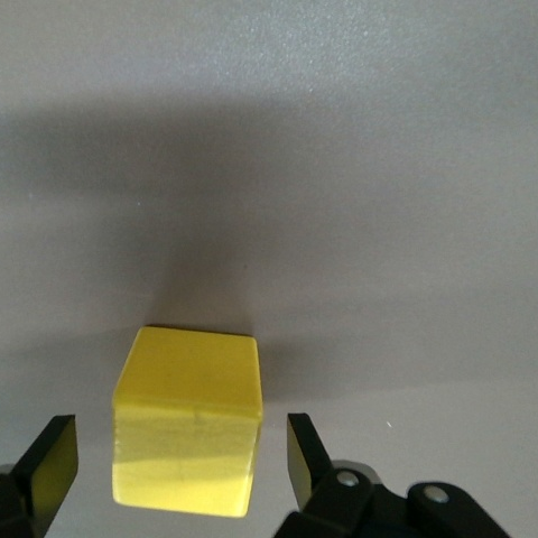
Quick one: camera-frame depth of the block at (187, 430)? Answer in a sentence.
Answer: The block at (187, 430) appears at a camera distance of 0.143 m.
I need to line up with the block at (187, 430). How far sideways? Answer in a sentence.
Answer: The arm's lateral step to align the jaws with the block at (187, 430) is 0.003 m to the right.
